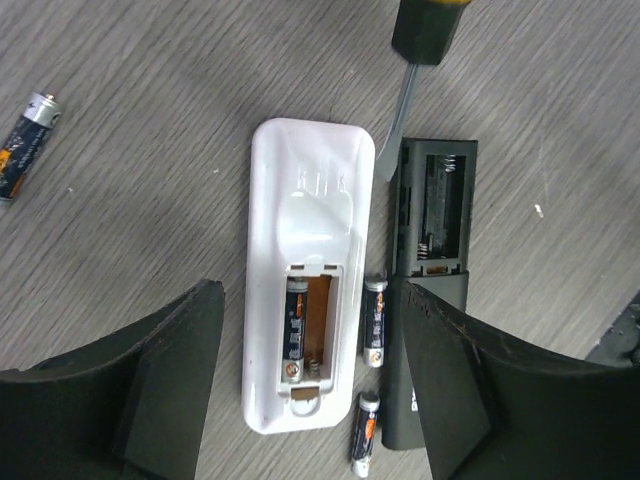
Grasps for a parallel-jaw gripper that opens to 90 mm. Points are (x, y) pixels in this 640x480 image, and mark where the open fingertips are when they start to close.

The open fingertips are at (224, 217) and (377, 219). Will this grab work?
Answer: Yes

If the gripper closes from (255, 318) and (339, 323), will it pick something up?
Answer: No

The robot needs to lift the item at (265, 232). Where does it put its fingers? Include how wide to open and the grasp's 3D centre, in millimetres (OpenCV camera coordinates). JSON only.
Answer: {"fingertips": [[215, 280], [377, 278]], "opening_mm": 72, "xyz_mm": [-9, 16, 171]}

